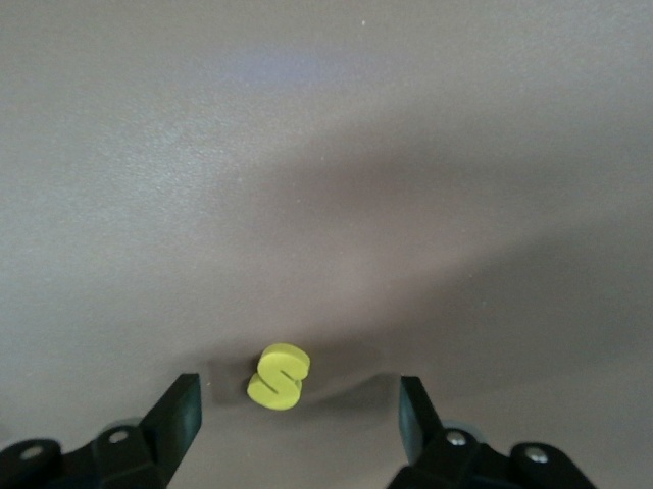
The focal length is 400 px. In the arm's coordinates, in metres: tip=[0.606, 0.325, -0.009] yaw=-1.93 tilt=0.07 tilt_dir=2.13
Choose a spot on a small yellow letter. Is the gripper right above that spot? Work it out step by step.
Small yellow letter: at (275, 387)
Spot straight below the gripper: (303, 389)
Error right in the image ≈ -0.009 m
Error up in the image ≈ 0.009 m
Image right, in the arm's axes = (cos(yaw), sin(yaw)) = (cos(-1.93), sin(-1.93)) = (-0.352, -0.936)
Image up, in the arm's axes = (-sin(yaw), cos(yaw)) = (0.936, -0.352)
Move = error right · image right + error up · image up = -0.009 · (-0.352, -0.936) + 0.009 · (0.936, -0.352) = (0.012, 0.005) m
Target = tip + move = (0.606, 0.325) + (0.012, 0.005) = (0.618, 0.330) m
Length of the move = √(0.012² + 0.005²) = 0.013 m
Lined up (within 0.02 m)? 0.013 < 0.02, so yes
